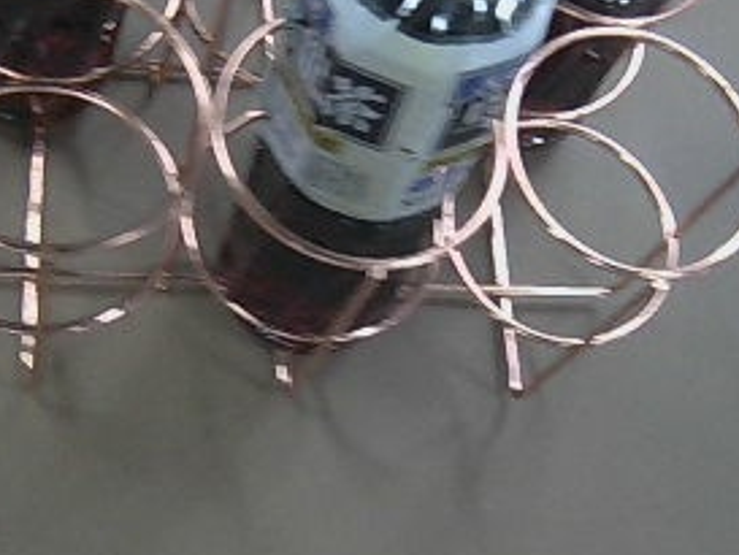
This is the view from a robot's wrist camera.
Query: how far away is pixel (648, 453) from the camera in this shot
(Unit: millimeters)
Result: 483mm
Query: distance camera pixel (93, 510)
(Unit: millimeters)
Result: 415mm
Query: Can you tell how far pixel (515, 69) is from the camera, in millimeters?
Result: 322mm
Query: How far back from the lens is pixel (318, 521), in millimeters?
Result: 435mm
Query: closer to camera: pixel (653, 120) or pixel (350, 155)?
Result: Pixel (350, 155)
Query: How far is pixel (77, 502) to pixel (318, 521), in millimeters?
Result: 83mm
